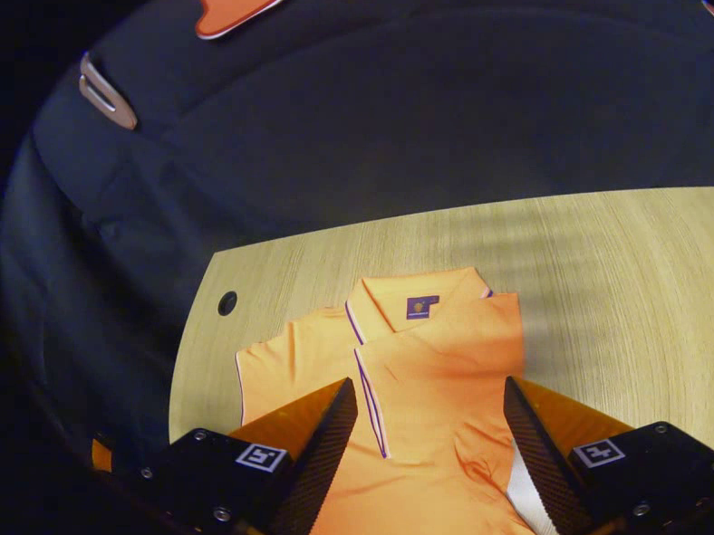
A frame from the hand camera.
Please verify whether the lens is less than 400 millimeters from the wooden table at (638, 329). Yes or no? Yes.
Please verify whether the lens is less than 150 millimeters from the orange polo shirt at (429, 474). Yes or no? No.
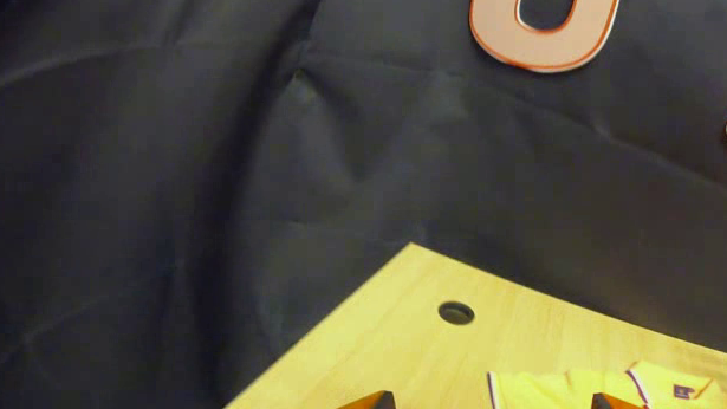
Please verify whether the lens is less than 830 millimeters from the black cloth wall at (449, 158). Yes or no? Yes.
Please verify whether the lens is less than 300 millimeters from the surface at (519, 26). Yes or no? No.
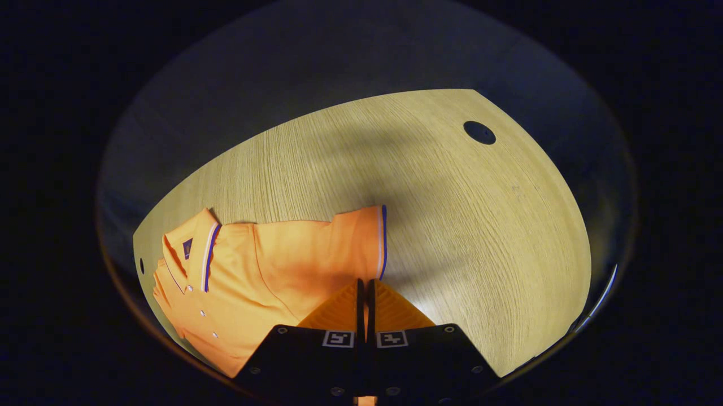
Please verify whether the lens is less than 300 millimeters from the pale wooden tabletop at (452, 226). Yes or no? Yes.
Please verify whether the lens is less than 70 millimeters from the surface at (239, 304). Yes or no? No.
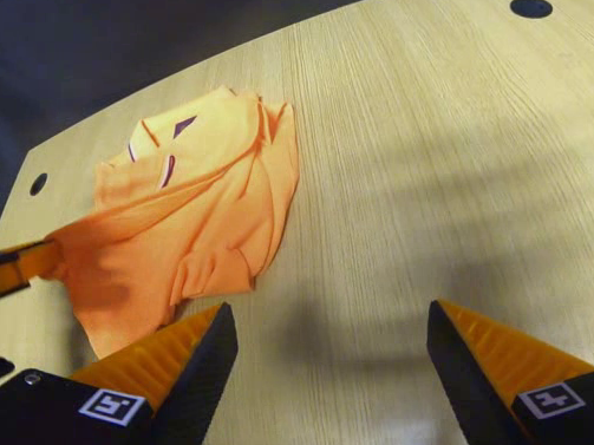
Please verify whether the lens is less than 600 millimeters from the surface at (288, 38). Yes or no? Yes.
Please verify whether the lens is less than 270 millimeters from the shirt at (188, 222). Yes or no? No.
